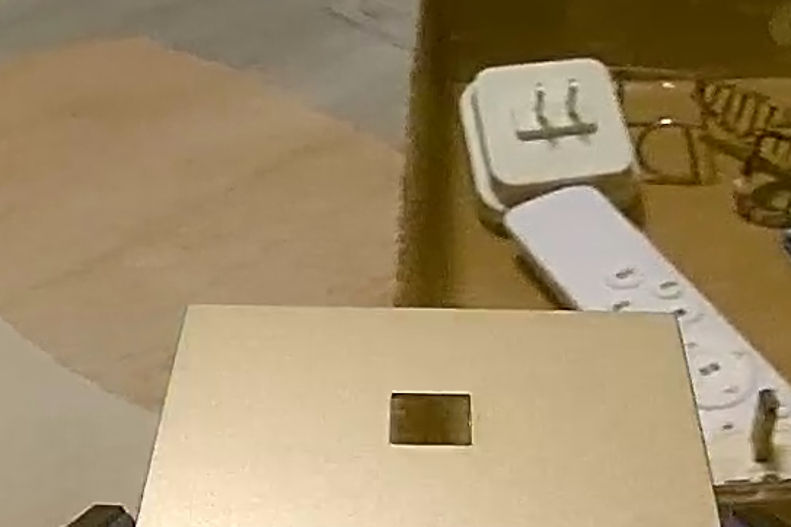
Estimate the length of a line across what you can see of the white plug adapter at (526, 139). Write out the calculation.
Real span ~ 6.3 cm
Opposite edges: (465, 145), (627, 131)
Span in pixels = sqrt((627 - 465)**2 + (145 - 131)**2) = 163 px
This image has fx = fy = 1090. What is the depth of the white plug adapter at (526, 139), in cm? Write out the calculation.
Distance from the camera = focal length * real span / span in pixels = 1090 * 6.3 / 163 = 42.1 cm
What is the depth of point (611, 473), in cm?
14.1
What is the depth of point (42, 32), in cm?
62.6
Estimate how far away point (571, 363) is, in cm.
15.7
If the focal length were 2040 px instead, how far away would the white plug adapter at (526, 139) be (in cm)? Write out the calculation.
Distance from the camera = focal length * real span / span in pixels = 2040 * 6.3 / 163 = 78.8 cm
